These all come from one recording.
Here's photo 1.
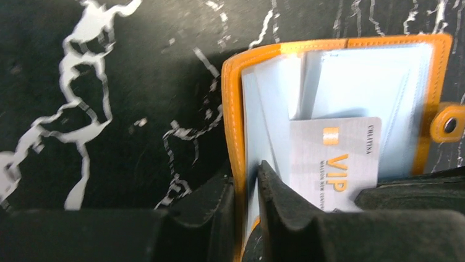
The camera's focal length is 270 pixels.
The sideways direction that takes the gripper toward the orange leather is right.
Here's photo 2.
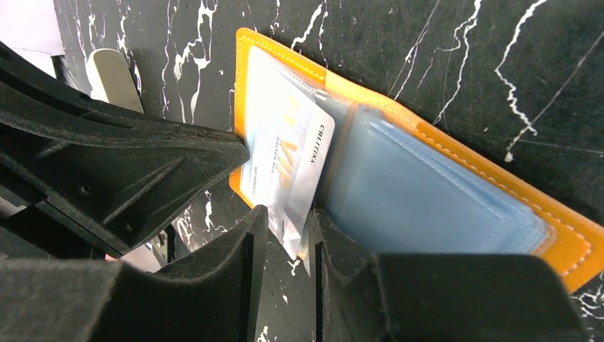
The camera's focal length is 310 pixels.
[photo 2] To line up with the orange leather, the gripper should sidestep right.
